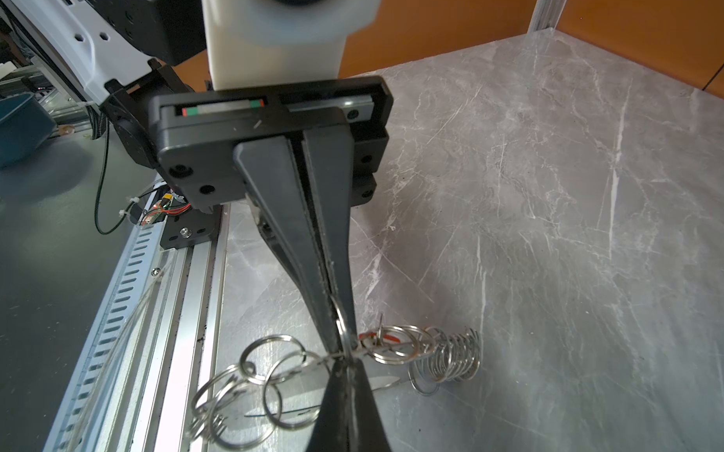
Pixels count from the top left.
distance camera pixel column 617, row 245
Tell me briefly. The depth of pixel column 617, row 245 is 27.3 cm.
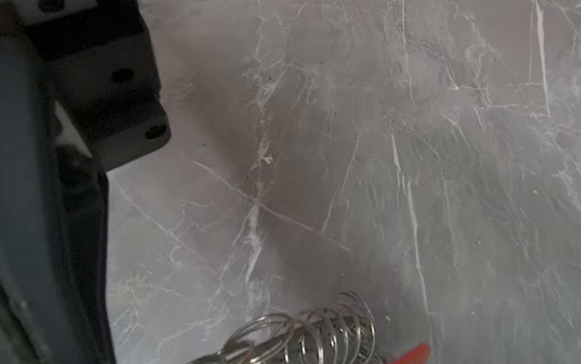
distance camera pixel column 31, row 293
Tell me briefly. The depth of pixel column 31, row 293 is 9.8 cm.
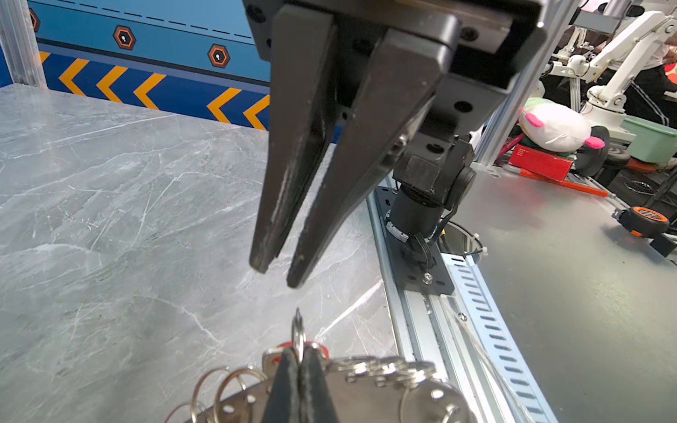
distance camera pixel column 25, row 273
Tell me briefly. The depth of pixel column 25, row 273 is 26.9 cm.
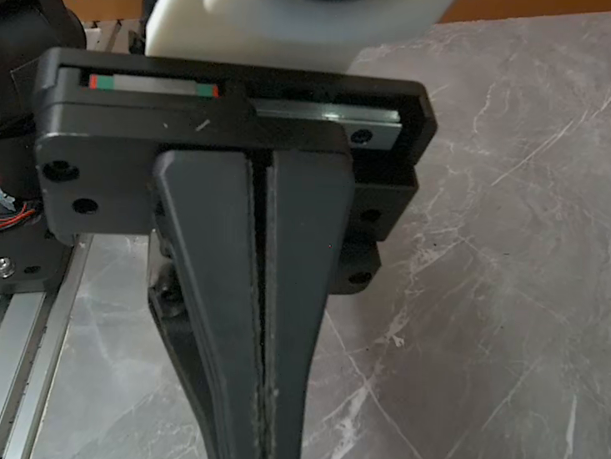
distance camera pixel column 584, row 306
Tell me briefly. The depth of pixel column 584, row 306 is 34.7 cm.
